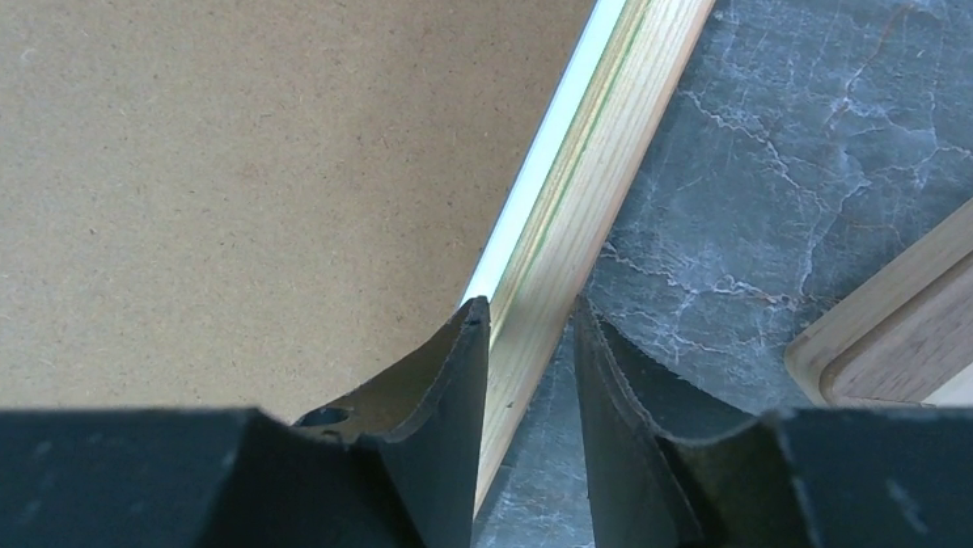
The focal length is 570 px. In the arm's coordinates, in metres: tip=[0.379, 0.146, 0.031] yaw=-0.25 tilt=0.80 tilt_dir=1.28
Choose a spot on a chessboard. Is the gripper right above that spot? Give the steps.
Chessboard: at (964, 329)
Spot straight below the gripper: (530, 304)
Gap right in the image ≈ 0.115 m
Gap up in the image ≈ -0.007 m
Image right, in the arm's axes = (cos(yaw), sin(yaw)) = (cos(-0.25), sin(-0.25)) = (0.969, -0.247)
Image up, in the arm's axes = (-sin(yaw), cos(yaw)) = (0.247, 0.969)
Move = gap right · image right + gap up · image up = 0.115 · (0.969, -0.247) + (-0.007) · (0.247, 0.969) = (0.110, -0.035) m
Goal = tip + move = (0.379, 0.146) + (0.110, -0.035) = (0.489, 0.111) m
Distance to move = √(0.110² + (-0.035)²) = 0.115 m
Lined up (within 0.02 m)? 0.115 ≥ 0.02, so no
